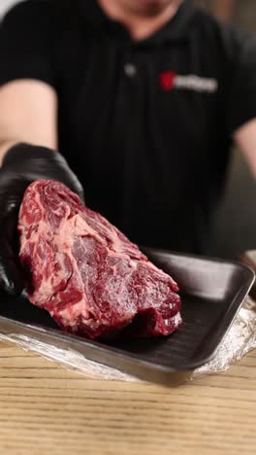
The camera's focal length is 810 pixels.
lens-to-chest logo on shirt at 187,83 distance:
124 centimeters
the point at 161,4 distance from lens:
117 centimeters
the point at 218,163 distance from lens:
132 centimeters
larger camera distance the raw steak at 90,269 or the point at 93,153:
The point at 93,153
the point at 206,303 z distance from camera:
88 centimeters
